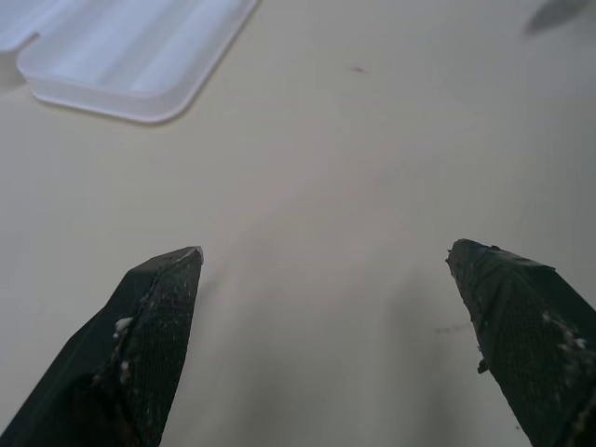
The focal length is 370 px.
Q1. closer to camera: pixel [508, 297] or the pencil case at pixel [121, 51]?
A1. pixel [508, 297]

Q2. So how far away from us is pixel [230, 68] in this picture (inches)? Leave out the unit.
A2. 8.5

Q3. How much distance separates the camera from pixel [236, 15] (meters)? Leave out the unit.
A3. 0.250

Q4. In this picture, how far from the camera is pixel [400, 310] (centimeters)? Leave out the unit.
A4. 13.5

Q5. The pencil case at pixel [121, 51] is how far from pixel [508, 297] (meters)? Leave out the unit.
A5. 0.247

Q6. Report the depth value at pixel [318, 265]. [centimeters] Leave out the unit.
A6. 14.7

